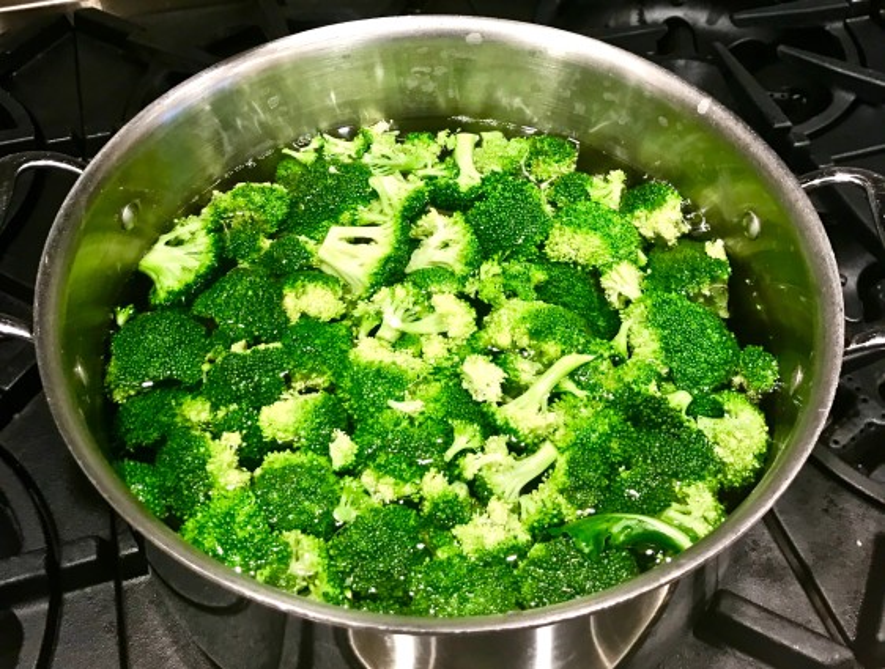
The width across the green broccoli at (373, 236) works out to 4.1 centimetres.
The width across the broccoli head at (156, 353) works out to 4.9 centimetres.
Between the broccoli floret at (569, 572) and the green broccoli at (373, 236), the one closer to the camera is the broccoli floret.
